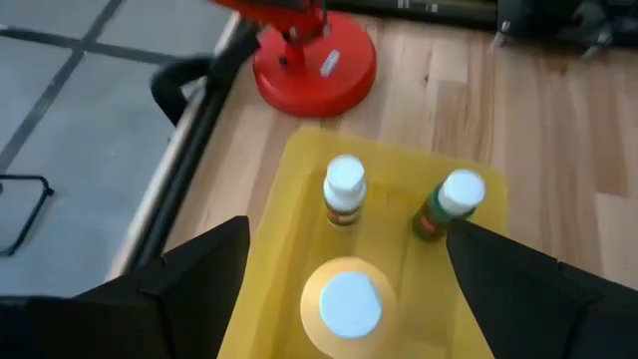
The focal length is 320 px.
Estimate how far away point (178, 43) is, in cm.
157.0
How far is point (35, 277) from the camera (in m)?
1.13
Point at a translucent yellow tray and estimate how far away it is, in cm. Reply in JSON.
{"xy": [297, 240], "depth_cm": 31.5}
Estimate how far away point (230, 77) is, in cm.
38.3
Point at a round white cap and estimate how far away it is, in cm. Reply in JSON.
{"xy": [351, 304], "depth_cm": 13.5}
